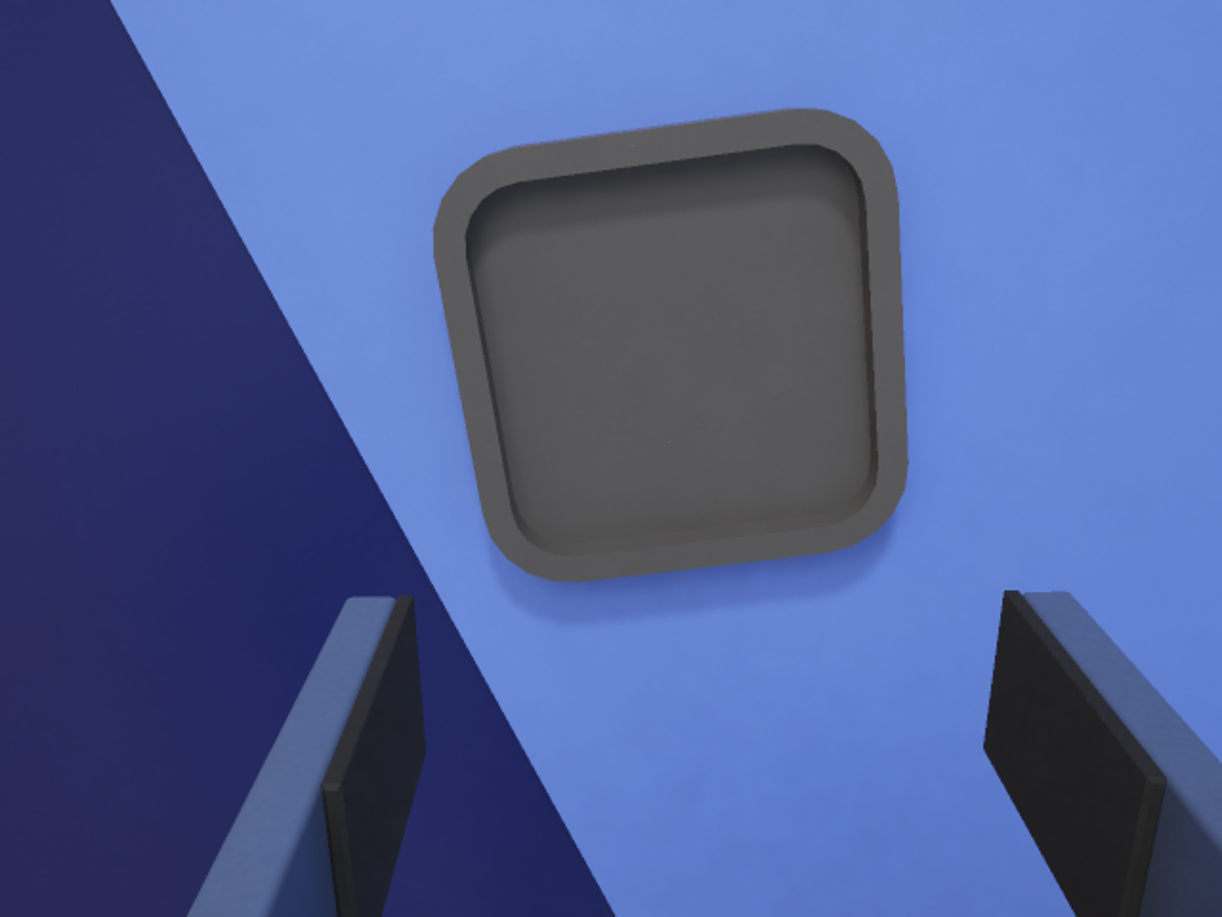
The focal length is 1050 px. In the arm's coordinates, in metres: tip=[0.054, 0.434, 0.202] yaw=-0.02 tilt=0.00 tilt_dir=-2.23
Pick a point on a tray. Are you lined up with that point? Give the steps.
Tray: at (680, 342)
Spot straight below the gripper: (658, 367)
Offset right in the picture ~ 0.005 m
Offset up in the picture ~ 0.005 m
Picture right, in the arm's axes = (cos(yaw), sin(yaw)) = (cos(-0.02), sin(-0.02)) = (1.000, -0.020)
Picture up, in the arm's axes = (-sin(yaw), cos(yaw)) = (0.020, 1.000)
Move = offset right * picture right + offset up * picture up = 0.005 * (1.000, -0.020) + 0.005 * (0.020, 1.000) = (0.005, 0.005) m
Goal = tip + move = (0.054, 0.434) + (0.005, 0.005) = (0.059, 0.439) m
Distance to move = sqrt(0.005**2 + 0.005**2) = 0.007 m
Lined up (within 0.02 m)? 0.007 < 0.02, so yes
